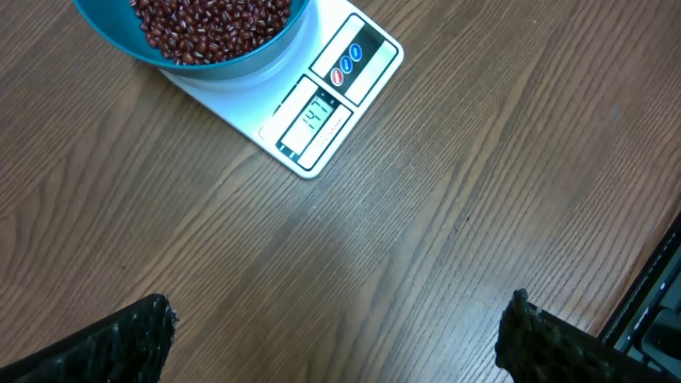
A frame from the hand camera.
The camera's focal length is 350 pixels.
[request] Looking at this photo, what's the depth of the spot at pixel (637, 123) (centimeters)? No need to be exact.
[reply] Around 34 centimeters.
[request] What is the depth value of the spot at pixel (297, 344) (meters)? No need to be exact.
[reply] Around 0.31 meters.
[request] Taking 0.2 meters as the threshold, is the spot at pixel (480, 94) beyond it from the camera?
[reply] yep
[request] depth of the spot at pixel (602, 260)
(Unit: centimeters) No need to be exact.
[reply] About 33 centimeters.
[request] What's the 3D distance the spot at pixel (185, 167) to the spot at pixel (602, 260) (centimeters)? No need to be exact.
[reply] Around 40 centimeters, point to point.
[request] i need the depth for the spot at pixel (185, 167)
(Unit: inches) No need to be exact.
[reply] Around 12 inches.
